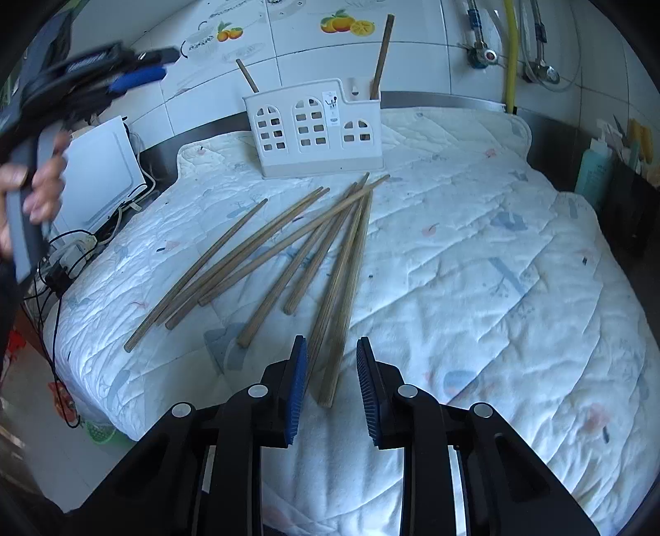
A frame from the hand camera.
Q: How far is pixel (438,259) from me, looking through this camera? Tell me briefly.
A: From the viewpoint of this photo, pixel (438,259) is 0.188 metres away.
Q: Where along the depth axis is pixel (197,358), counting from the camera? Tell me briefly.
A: Pixel (197,358) lies at roughly 0.152 metres from the camera.
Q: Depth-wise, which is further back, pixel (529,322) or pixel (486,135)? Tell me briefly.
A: Of pixel (529,322) and pixel (486,135), the camera is farther from pixel (486,135).
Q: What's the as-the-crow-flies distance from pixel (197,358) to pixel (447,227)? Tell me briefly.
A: A straight line from pixel (197,358) to pixel (447,227) would be 0.234 metres long.
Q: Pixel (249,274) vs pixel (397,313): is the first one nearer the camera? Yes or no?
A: no
